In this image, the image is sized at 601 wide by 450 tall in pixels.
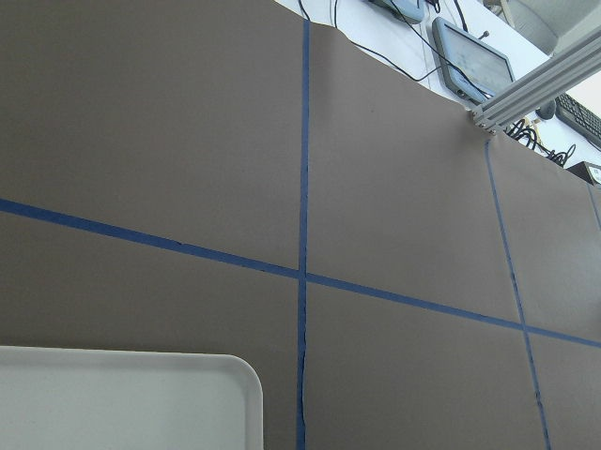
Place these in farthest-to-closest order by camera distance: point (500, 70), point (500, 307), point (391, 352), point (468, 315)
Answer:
point (500, 70) → point (500, 307) → point (468, 315) → point (391, 352)

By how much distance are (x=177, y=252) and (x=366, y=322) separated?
0.733ft

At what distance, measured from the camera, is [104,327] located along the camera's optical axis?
0.339 metres

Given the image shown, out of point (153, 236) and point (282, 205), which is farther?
point (282, 205)

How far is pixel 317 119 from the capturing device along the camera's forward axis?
0.570m

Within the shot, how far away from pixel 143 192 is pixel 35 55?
0.506 ft

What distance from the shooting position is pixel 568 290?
0.780 m

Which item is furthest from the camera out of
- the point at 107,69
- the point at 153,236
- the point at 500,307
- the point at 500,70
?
the point at 500,70

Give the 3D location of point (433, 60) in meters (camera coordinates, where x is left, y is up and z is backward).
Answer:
(-0.315, 0.399, -1.040)

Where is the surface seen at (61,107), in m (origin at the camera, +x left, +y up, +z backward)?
(0.212, 0.107, -0.385)

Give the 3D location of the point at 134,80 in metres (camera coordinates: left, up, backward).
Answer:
(0.167, 0.148, -0.438)

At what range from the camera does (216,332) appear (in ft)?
1.274

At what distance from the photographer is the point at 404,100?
70.3 cm

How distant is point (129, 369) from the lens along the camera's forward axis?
33.6 cm

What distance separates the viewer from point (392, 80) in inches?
27.83

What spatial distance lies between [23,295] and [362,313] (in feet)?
1.069

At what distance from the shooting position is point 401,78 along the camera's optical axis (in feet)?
2.378

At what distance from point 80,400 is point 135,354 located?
0.155 feet

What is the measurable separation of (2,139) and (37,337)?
0.533 feet

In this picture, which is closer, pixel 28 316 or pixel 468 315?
pixel 28 316

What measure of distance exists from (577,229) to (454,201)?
1.303 feet

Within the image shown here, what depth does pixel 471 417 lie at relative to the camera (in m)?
0.525

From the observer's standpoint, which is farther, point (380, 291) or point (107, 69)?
point (380, 291)
